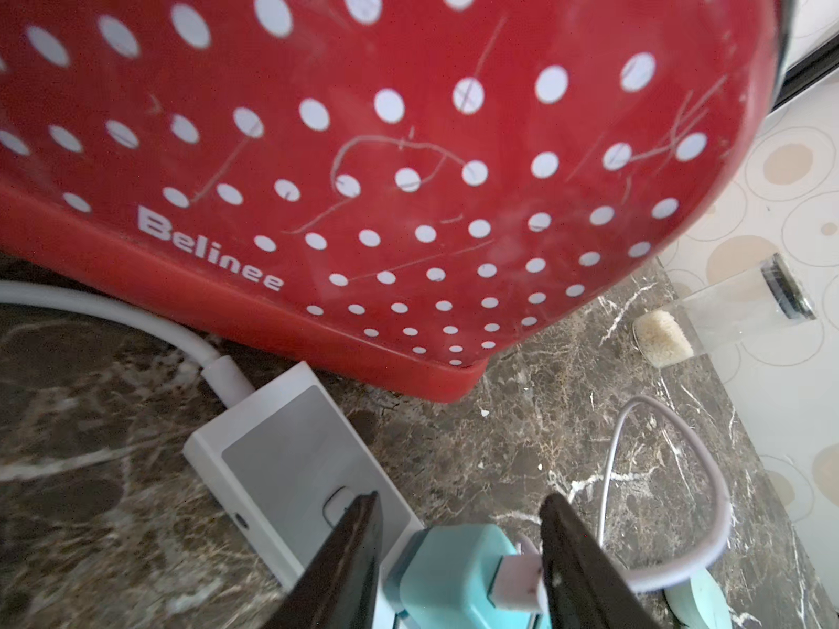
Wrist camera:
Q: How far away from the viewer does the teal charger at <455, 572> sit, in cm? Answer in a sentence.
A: That's 10.9 cm.
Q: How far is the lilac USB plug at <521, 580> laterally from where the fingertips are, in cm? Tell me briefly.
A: 1.9 cm to the right or so.
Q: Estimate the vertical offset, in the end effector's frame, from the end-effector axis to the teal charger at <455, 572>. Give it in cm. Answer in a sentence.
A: Nudge it 2.8 cm down.
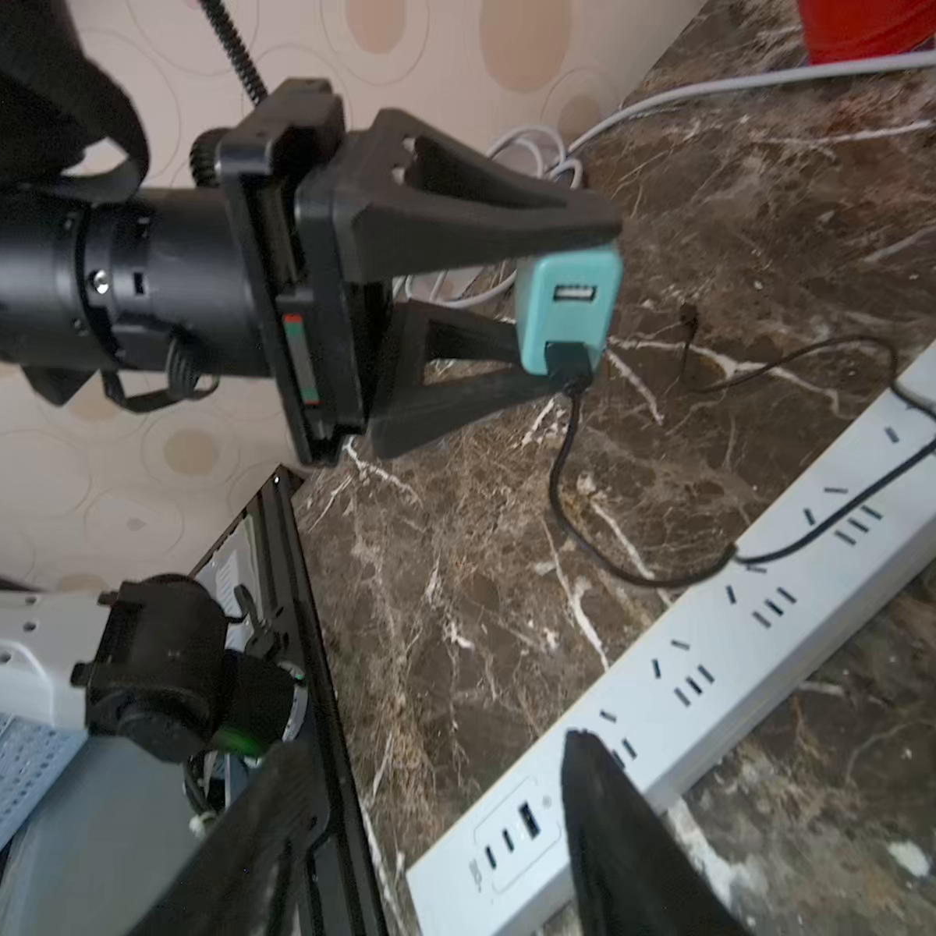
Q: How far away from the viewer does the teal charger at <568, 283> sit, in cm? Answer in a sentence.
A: That's 15.3 cm.
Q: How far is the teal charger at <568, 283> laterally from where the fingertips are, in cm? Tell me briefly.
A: 3.8 cm to the right or so.
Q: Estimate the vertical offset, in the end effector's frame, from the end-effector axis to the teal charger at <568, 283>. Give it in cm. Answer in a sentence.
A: Nudge it 6.4 cm up.
